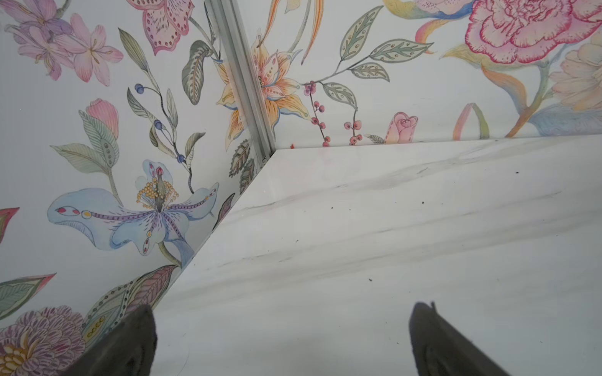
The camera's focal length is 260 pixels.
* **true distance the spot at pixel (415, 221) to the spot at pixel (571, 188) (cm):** 16.5
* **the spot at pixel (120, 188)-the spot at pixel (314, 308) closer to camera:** spot at pixel (314, 308)
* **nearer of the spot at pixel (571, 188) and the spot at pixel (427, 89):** spot at pixel (571, 188)
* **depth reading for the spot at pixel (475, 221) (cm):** 28.8
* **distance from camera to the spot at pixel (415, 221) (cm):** 30.4
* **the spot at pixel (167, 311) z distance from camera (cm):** 27.2
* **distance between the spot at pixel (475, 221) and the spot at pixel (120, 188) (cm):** 40.3
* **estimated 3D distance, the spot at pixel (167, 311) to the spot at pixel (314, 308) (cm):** 15.7
